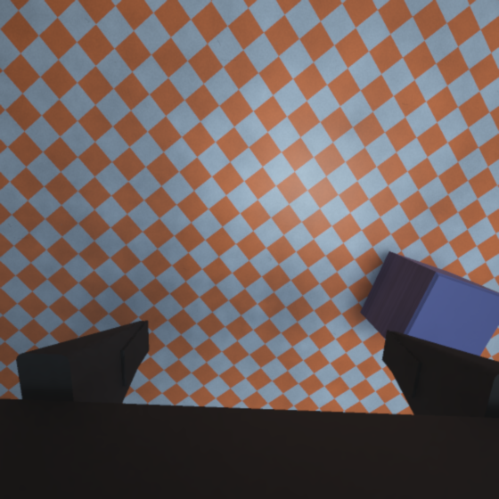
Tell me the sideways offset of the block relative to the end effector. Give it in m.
right by 0.09 m
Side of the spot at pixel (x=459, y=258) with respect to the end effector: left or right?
right
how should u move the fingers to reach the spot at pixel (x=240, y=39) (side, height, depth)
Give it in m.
left by 0.01 m; up by 0.15 m; forward by 0.06 m
